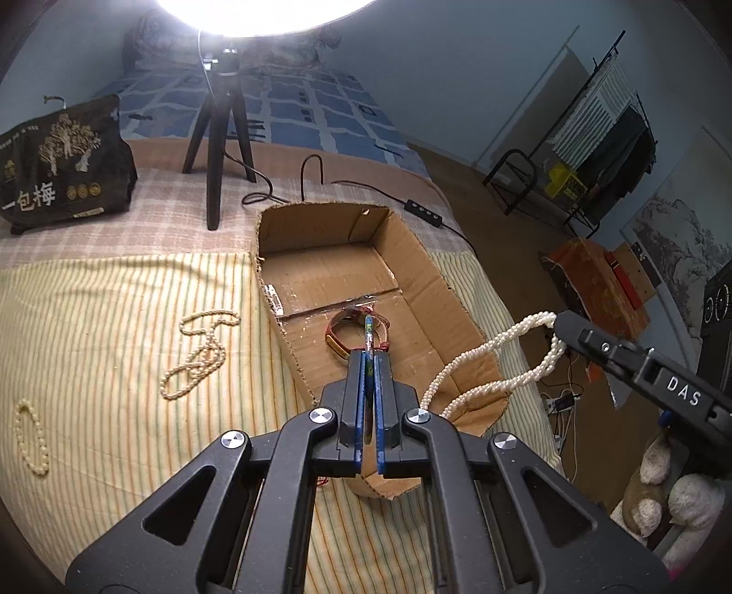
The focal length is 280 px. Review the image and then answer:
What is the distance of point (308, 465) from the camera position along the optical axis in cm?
6.0

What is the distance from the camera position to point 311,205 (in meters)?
0.27

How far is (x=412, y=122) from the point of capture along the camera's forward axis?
156.9 centimetres

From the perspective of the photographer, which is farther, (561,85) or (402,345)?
(561,85)

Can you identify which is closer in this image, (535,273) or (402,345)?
(402,345)

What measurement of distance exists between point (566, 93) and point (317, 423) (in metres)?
2.54

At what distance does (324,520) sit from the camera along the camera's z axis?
0.17 metres

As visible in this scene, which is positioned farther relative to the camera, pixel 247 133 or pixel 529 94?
pixel 529 94

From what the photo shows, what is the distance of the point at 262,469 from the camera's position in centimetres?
6.4

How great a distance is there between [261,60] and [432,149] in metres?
1.37

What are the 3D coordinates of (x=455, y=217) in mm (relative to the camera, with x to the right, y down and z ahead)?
(436, -351, 1308)

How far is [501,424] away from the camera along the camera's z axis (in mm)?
289

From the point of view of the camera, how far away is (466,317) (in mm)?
274

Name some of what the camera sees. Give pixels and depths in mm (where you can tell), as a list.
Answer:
- bead bracelet (29,437)
- red-and-gold bangle (335,340)
- black tripod (219,124): 230 mm
- open cardboard box (424,293): 311 mm
- striped cloth (114,320)
- black printed bag (63,164)

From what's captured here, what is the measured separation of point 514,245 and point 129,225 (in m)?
1.64

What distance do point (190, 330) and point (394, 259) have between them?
0.24m

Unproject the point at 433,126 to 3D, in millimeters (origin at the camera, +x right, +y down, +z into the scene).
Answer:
(445, -1080, 1618)

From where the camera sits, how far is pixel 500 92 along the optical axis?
1408 mm
